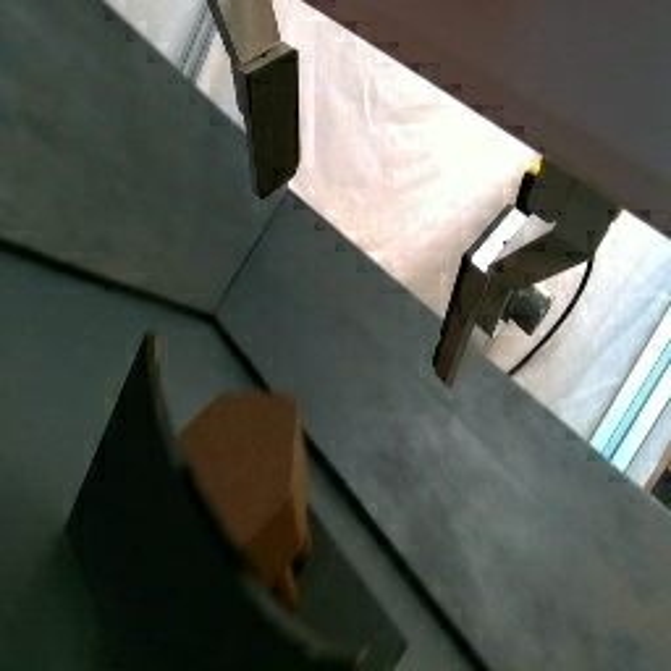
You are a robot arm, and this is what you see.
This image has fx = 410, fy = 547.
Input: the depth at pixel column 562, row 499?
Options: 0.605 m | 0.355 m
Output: 0.355 m
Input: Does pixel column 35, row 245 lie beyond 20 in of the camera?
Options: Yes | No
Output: No
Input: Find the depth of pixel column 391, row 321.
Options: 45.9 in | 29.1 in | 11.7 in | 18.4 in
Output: 18.4 in
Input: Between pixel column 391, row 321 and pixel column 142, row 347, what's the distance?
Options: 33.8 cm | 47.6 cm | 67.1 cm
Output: 33.8 cm
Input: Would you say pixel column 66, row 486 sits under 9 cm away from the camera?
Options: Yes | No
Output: No
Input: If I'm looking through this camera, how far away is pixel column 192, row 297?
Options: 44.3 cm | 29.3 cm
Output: 44.3 cm
